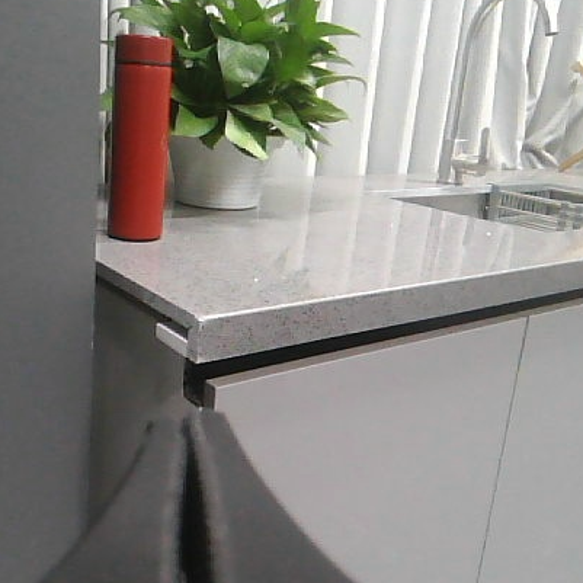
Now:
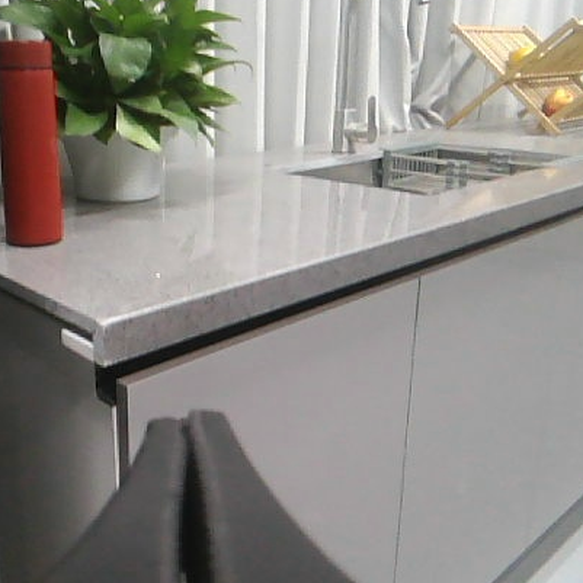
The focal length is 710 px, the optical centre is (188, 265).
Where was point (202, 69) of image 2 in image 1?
[316, 81]
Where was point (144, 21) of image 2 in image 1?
[263, 28]
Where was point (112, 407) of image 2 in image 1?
[199, 407]
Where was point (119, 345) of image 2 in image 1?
[215, 343]
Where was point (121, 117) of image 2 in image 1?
[230, 122]
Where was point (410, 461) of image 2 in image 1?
[497, 511]
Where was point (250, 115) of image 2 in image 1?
[355, 138]
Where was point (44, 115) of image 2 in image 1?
[158, 111]
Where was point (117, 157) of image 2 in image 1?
[219, 164]
